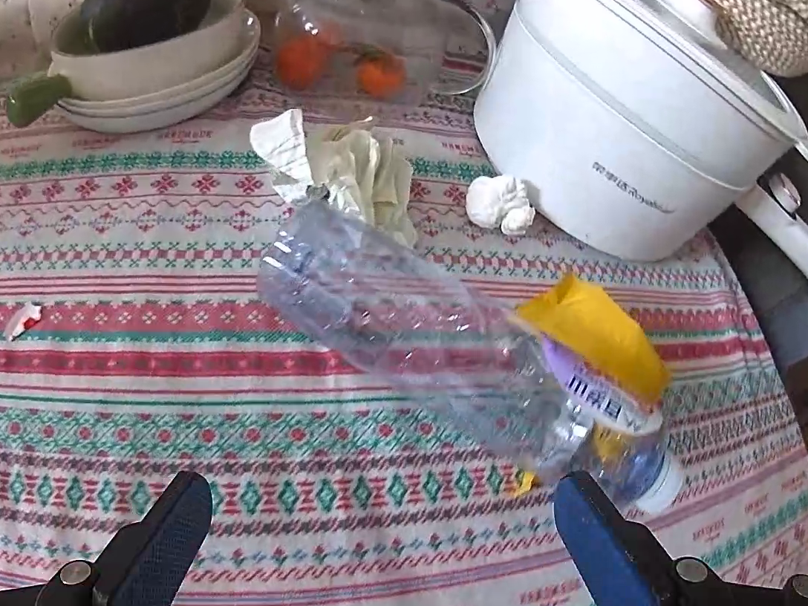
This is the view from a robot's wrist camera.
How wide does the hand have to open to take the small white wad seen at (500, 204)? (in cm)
4.9 centimetres
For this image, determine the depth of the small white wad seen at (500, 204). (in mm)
289 millimetres
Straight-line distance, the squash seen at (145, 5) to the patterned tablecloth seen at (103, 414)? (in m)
0.264 metres
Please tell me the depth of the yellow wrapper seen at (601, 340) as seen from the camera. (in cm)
23.0 centimetres
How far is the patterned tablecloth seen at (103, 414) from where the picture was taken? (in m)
0.199 metres
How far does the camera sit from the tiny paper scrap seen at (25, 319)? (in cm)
20.4 centimetres
